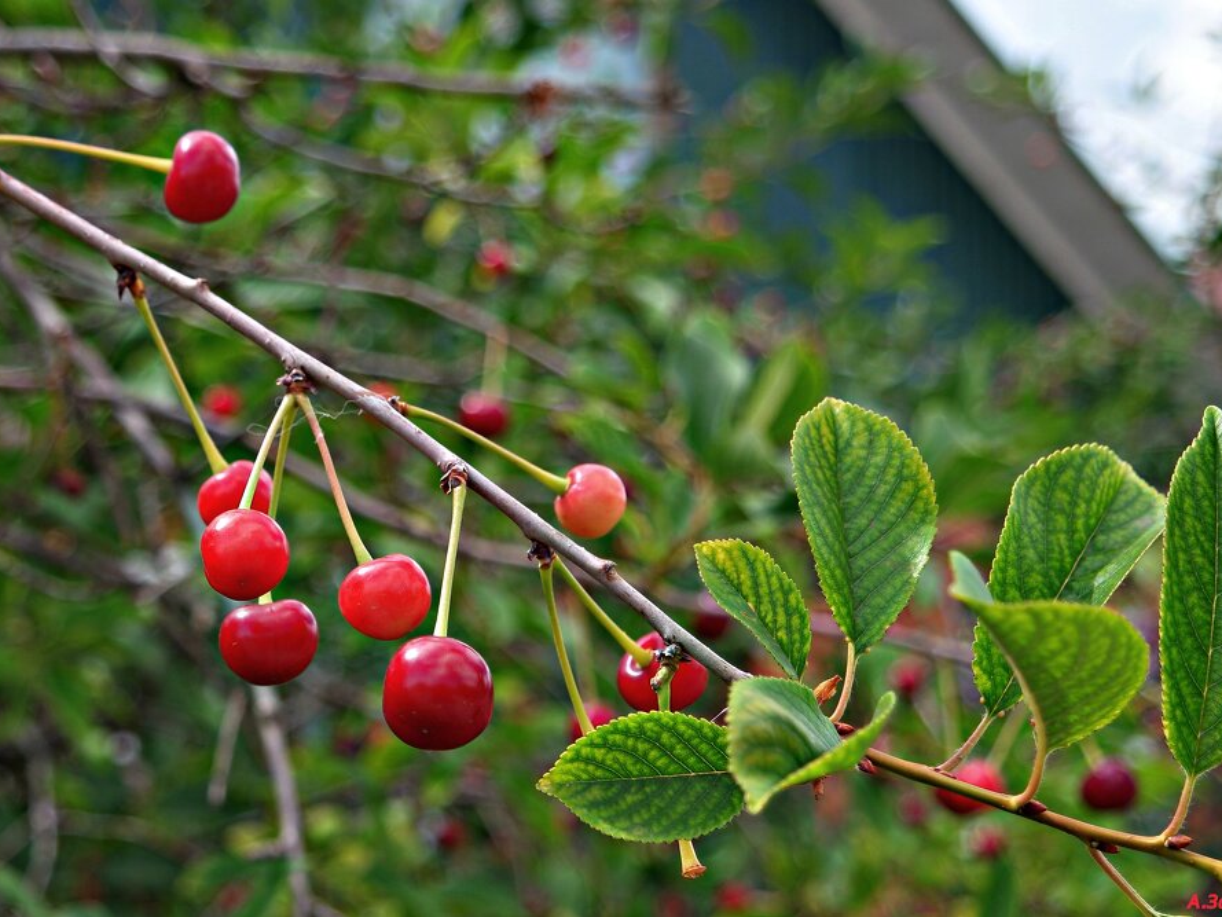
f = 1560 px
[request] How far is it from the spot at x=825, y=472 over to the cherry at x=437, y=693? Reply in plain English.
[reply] Going straight from the spot at x=825, y=472 to the cherry at x=437, y=693 covers 6.7 centimeters.
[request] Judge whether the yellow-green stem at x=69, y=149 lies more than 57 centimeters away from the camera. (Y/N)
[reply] N
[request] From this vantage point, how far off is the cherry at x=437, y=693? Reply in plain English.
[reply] The distance from the camera to the cherry at x=437, y=693 is 21.9 centimeters.
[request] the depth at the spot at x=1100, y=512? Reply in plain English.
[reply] From the lens, the spot at x=1100, y=512 is about 23.2 centimeters away.
